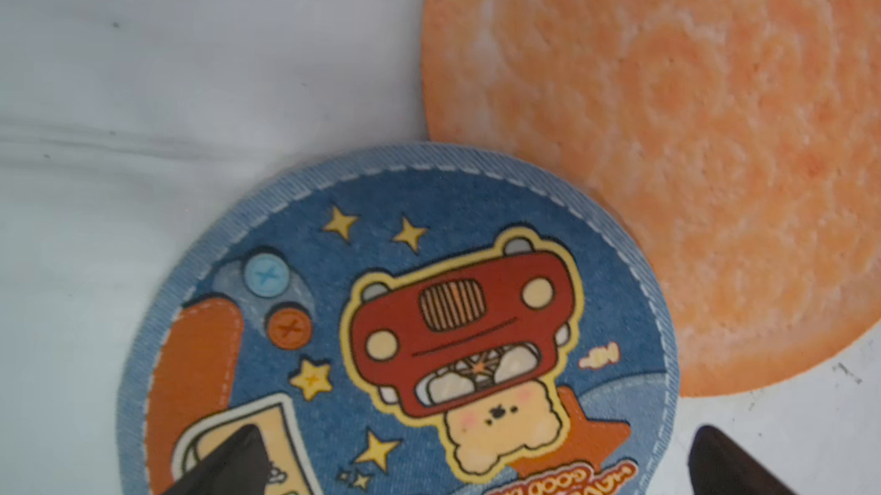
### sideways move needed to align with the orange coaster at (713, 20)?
right by 7.0 centimetres

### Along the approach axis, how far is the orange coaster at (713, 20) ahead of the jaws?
8.0 centimetres

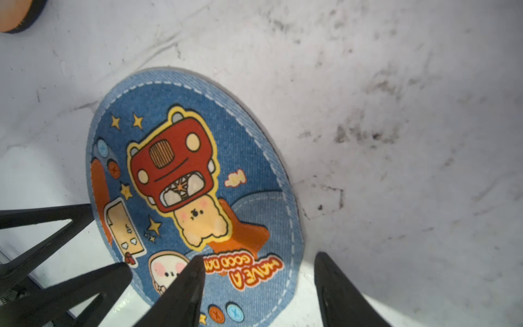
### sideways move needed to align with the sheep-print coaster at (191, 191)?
left by 4.2 centimetres

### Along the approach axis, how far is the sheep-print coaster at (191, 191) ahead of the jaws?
3.2 centimetres

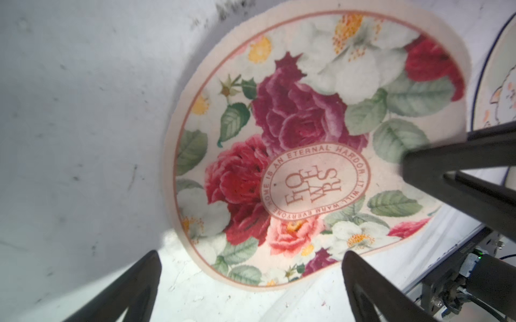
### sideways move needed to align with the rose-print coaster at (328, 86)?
right by 3.7 centimetres

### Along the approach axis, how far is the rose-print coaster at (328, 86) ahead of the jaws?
3.5 centimetres

